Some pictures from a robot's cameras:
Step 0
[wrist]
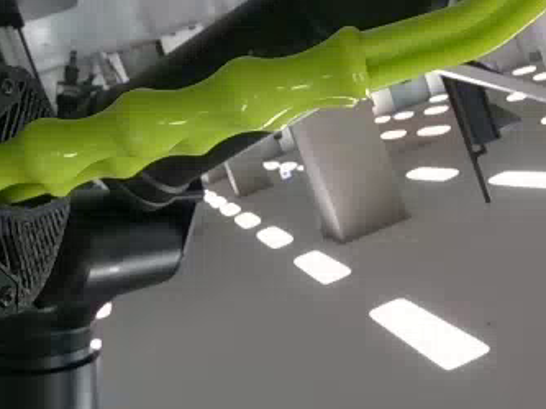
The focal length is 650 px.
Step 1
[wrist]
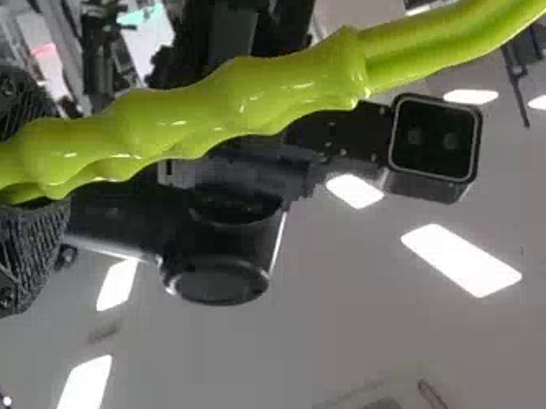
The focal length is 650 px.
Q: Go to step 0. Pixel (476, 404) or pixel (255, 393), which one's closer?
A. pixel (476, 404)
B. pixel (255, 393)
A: A
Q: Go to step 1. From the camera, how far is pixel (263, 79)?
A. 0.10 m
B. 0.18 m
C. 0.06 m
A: A
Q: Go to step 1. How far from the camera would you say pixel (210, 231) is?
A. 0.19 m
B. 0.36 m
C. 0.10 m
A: B
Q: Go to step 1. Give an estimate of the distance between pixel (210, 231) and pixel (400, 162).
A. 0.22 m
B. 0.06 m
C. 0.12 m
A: C
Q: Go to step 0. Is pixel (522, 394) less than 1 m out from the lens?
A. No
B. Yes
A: A
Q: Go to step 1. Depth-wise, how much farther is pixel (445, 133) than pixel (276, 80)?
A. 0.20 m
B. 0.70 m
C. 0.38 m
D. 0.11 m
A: A
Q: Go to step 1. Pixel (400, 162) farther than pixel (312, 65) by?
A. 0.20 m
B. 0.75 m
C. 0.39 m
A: A
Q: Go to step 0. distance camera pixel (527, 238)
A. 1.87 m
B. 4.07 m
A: B
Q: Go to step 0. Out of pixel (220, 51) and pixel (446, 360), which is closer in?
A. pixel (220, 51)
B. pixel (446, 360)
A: A
